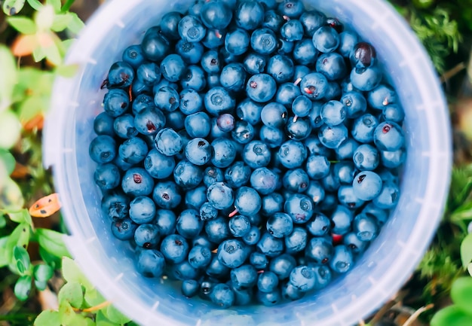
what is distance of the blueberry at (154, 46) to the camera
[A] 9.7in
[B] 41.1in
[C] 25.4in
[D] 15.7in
[A]
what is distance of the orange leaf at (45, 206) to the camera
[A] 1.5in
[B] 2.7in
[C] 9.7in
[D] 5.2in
[C]
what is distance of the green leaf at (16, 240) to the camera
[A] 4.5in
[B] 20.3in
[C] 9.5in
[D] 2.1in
[C]
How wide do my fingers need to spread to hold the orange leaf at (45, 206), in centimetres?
0.7cm
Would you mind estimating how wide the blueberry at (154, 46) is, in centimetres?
0.9cm
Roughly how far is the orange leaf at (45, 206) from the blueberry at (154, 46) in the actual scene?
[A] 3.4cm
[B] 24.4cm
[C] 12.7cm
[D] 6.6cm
[D]
